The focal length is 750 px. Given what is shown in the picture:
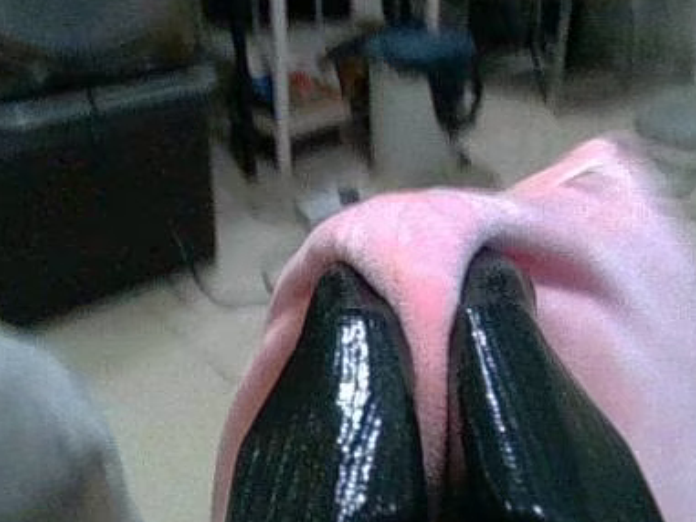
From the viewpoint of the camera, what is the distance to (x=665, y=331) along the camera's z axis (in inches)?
4.88

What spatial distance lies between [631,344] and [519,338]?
0.052 metres

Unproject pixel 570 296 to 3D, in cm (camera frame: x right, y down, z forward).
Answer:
(3.4, 0.5, 11.5)

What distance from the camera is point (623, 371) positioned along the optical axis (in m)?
0.114

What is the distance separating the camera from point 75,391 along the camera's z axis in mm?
486

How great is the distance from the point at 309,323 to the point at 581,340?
0.177ft

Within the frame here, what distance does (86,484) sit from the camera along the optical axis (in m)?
0.467

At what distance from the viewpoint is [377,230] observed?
8.4 centimetres

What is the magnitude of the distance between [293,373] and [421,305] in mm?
15

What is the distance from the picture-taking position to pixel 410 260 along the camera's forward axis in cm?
7.9

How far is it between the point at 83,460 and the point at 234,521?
0.432 m

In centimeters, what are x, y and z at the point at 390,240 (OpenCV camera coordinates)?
(0.5, -0.2, 8.2)

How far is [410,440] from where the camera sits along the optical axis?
6.4cm

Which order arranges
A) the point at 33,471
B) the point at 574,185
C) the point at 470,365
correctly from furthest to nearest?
the point at 33,471, the point at 574,185, the point at 470,365

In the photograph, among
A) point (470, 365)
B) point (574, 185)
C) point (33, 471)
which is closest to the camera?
point (470, 365)

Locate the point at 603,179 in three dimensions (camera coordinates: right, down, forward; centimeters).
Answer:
(5.3, -1.7, 15.5)

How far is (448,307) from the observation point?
0.076 meters

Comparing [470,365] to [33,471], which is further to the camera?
[33,471]

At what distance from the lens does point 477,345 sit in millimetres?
71
